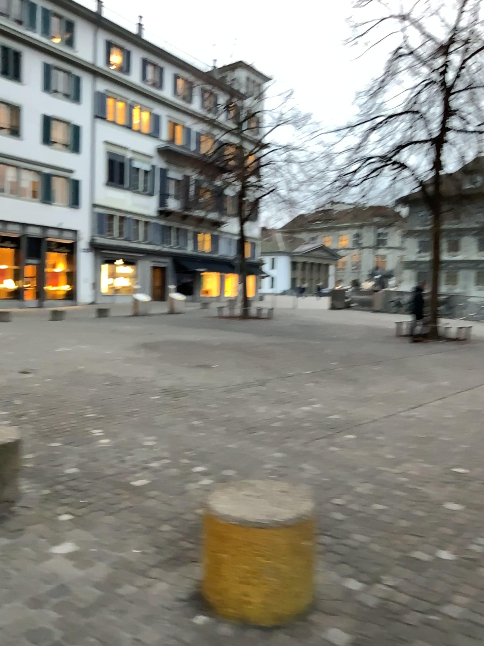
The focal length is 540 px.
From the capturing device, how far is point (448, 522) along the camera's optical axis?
316 cm

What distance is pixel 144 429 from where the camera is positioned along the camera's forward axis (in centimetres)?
488

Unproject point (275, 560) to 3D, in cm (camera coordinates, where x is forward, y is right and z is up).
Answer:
(205, 13, -93)

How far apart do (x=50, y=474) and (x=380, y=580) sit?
90.3 inches

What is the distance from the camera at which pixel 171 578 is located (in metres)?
2.48

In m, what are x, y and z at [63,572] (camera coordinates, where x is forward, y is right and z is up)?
(2.50, -0.83, -1.19)

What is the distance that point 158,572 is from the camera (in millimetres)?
2518

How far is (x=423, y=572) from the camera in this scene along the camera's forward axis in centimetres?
258

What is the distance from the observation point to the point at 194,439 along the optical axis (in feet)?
15.2

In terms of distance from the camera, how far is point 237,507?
2.30m

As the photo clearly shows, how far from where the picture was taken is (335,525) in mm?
3096

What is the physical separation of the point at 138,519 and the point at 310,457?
65.7 inches

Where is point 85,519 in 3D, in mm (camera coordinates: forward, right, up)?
(3047, -879, -1153)

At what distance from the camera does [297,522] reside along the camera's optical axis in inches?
83.3

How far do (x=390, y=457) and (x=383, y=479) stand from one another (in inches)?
21.4
